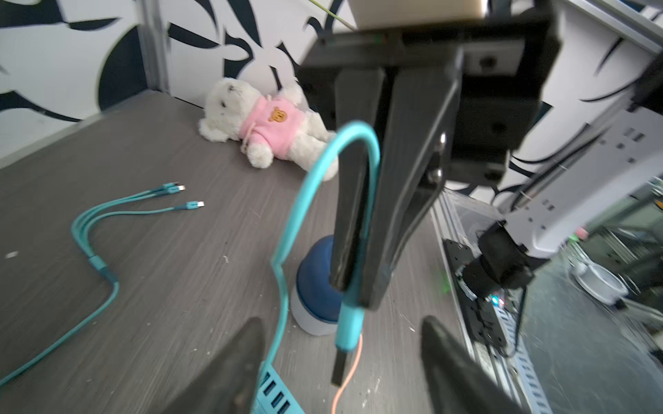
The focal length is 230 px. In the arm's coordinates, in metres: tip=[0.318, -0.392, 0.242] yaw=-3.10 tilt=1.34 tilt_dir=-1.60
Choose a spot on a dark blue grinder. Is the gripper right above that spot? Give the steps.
Dark blue grinder: pixel (316, 287)
Spot straight below the gripper: (338, 330)
Offset right in the picture ≈ 0.019 m, after correcting for the viewing angle (in raw pixels, the point is left of the landing spot)
Offset up in the picture ≈ 0.093 m
Picture right, in the arm's axes = (cos(yaw), sin(yaw)) = (cos(-3.10), sin(-3.10)) = (-0.999, -0.042)
Picture up, in the arm's axes = (-sin(yaw), cos(yaw)) = (0.042, -0.999)
Move = offset right · picture right + offset up · picture up = 0.019 · (-0.999, -0.042) + 0.093 · (0.042, -0.999) = (-0.015, -0.094) m
Goal = tip + move = (0.318, -0.392) + (-0.015, -0.094) = (0.303, -0.486) m
Length of the move = √((-0.015)² + (-0.094)²) = 0.095 m
Lined up (within 0.02 m)? 0.095 ≥ 0.02, so no
